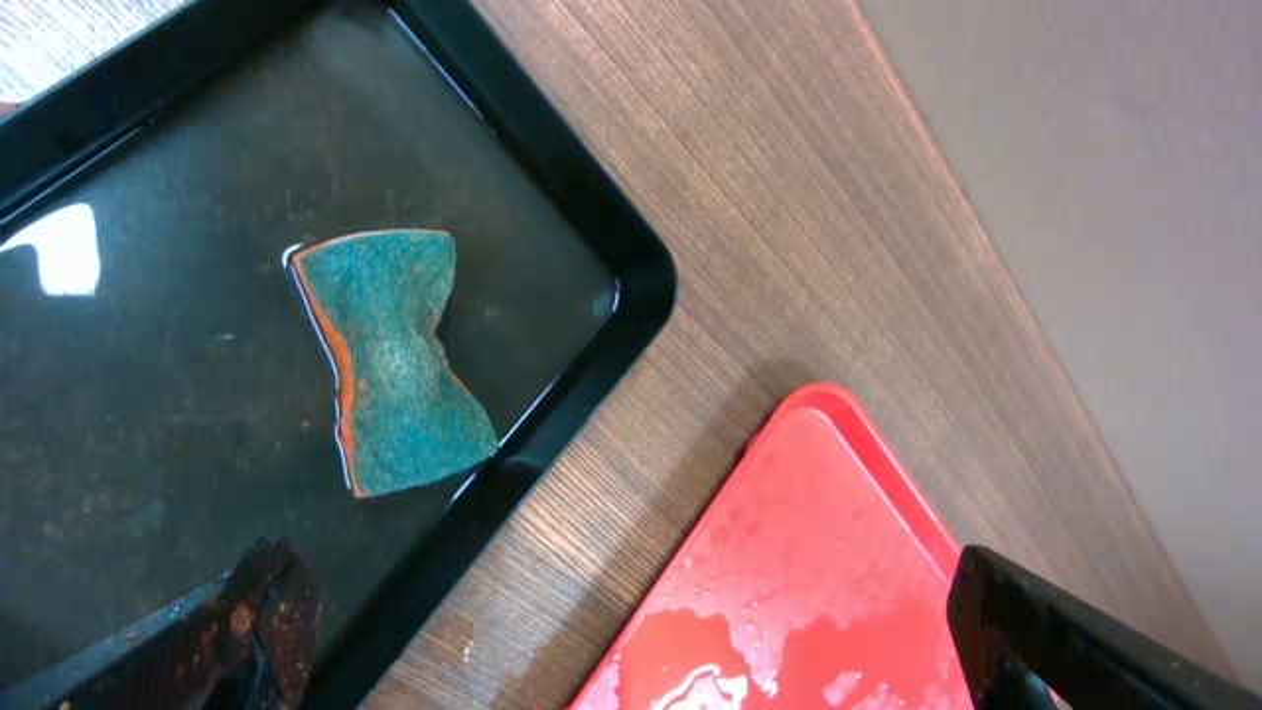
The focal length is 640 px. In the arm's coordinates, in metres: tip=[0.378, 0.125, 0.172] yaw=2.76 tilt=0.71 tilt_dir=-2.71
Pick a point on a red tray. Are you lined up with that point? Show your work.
Red tray: at (791, 618)
Going straight down, the gripper lands at: (405, 463)
Error right in the image ≈ 0.222 m
Error up in the image ≈ -0.106 m
Image right, in the arm's axes = (cos(yaw), sin(yaw)) = (cos(2.76), sin(2.76)) = (-0.928, 0.372)
Image up, in the arm's axes = (-sin(yaw), cos(yaw)) = (-0.372, -0.928)
Move = error right · image right + error up · image up = 0.222 · (-0.928, 0.372) + (-0.106) · (-0.372, -0.928) = (-0.167, 0.181) m
Goal = tip + move = (0.378, 0.125) + (-0.167, 0.181) = (0.211, 0.306) m
Distance to move = √((-0.167)² + 0.181²) = 0.246 m
Lined up (within 0.02 m)? 0.246 ≥ 0.02, so no
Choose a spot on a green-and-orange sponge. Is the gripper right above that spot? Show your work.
Green-and-orange sponge: at (375, 277)
Going straight down, the gripper lands at: (405, 463)
Error right in the image ≈ -0.012 m
Error up in the image ≈ 0.065 m
Image right, in the arm's axes = (cos(yaw), sin(yaw)) = (cos(2.76), sin(2.76)) = (-0.928, 0.372)
Image up, in the arm's axes = (-sin(yaw), cos(yaw)) = (-0.372, -0.928)
Move = error right · image right + error up · image up = -0.012 · (-0.928, 0.372) + 0.065 · (-0.372, -0.928) = (-0.013, -0.065) m
Goal = tip + move = (0.378, 0.125) + (-0.013, -0.065) = (0.365, 0.060) m
Distance to move = √((-0.013)² + (-0.065)²) = 0.066 m
Lined up (within 0.02 m)? 0.066 ≥ 0.02, so no
